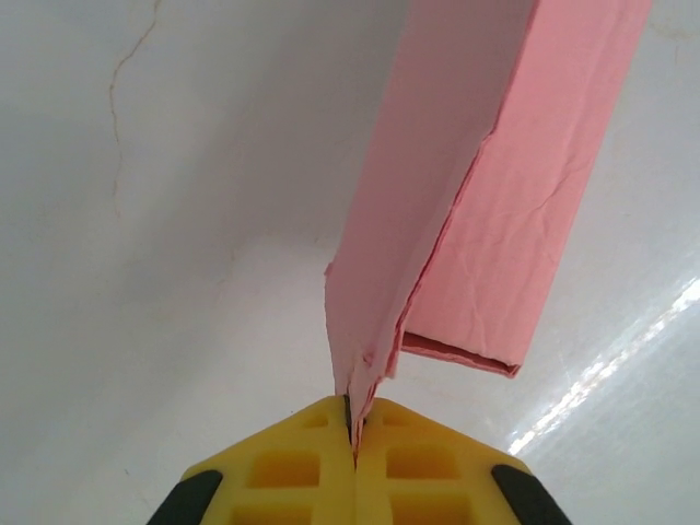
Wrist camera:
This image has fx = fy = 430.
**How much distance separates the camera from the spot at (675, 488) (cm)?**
18.6 cm

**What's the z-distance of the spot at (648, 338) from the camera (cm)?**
18.3 cm

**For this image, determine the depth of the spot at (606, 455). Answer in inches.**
7.5 in

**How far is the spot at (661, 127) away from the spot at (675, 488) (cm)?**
15.5 cm

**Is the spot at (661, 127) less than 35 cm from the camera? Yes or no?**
Yes

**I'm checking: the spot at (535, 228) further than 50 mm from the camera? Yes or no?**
Yes

